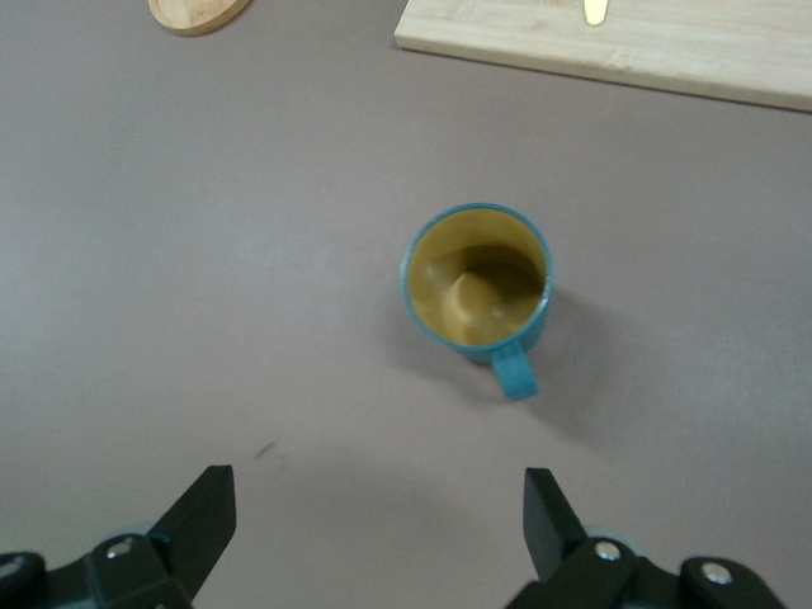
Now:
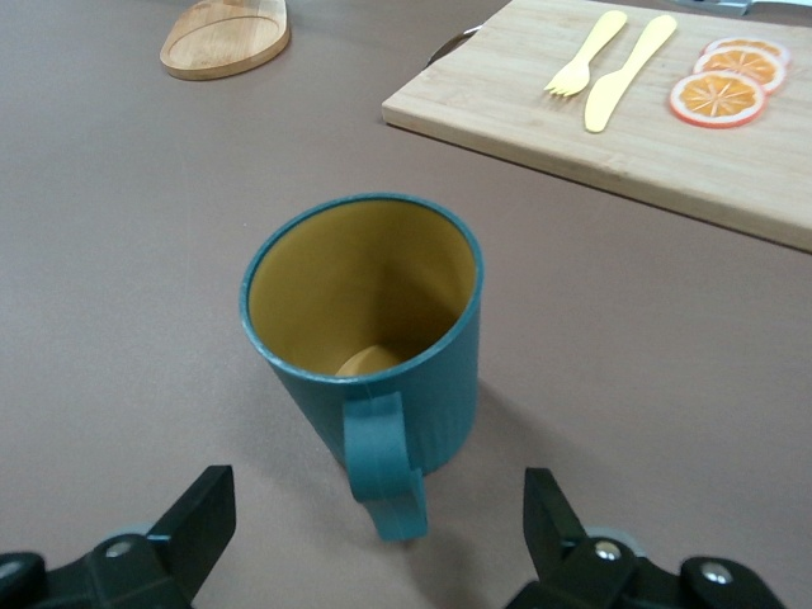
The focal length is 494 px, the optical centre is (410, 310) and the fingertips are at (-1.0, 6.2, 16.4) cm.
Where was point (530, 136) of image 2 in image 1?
[539, 43]
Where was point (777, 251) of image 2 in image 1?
[760, 114]
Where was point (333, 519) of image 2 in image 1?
[474, 392]
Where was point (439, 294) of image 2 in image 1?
[506, 241]
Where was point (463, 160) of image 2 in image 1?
[482, 76]
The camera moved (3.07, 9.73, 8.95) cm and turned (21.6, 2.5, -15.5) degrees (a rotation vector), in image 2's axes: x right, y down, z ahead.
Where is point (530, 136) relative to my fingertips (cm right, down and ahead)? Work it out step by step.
Same point in image 1: (539, 43)
Lens distortion: small
Corrected for the turn = (539, 43) rotated by (-21.6, -2.5, 15.5) degrees = (540, 286)
Shift in y = 286 − 136 = 150 px
Pixels from centre = 286 − 310 = -24 px
Depth = (focal length × move down − pixels from centre × move ahead) / shift = (494 × 9.73 − (-24) × 8.95) / 150 = (4806.62 − (-214.8)) / 150 = 5021.42 / 150 = 33.5 cm
Right of the camera ≈ 8.3 cm
Down from the camera ≈ -11.9 cm
Offset = (right, down, depth) − fingertips = (8.3, -11.9, 33.5) − (-1.0, 6.2, 16.4) = (9.3, -18.1, 17.1) cm
Between the fingers? no
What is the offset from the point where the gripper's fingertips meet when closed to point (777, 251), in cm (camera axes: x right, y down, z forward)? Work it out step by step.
Same point in image 1: (760, 114)
Lens distortion: small
Corrected for the turn = (760, 114) rotated by (-21.6, -2.5, 15.5) degrees = (729, 399)
Shift in y = 399 − 251 = 148 px
Pixels from centre = 399 − 310 = 89 px
Depth = (focal length × move down − pixels from centre × move ahead) / shift = (494 × 9.73 − 89 × 8.95) / 148 = (4806.62 − 796.55) / 148 = 4010.07 / 148 = 27.1 cm
Right of the camera ≈ 20.4 cm
Down from the camera ≈ -3.2 cm
Offset = (right, down, depth) − fingertips = (20.4, -3.2, 27.1) − (-1.0, 6.2, 16.4) = (21.4, -9.4, 10.7) cm
Between the fingers? no
